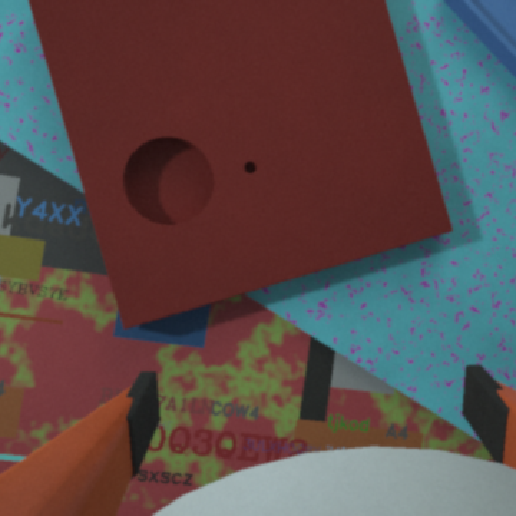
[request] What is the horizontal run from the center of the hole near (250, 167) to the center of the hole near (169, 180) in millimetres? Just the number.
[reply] 42
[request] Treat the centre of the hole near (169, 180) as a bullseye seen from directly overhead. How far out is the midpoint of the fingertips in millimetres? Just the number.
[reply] 100
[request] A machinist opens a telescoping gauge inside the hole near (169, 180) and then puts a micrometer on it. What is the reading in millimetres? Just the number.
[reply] 45
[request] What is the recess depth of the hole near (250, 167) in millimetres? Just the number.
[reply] 5
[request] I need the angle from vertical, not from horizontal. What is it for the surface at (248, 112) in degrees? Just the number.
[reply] 90
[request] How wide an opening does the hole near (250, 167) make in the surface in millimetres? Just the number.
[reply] 6
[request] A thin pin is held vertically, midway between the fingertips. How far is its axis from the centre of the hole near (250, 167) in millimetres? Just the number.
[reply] 93
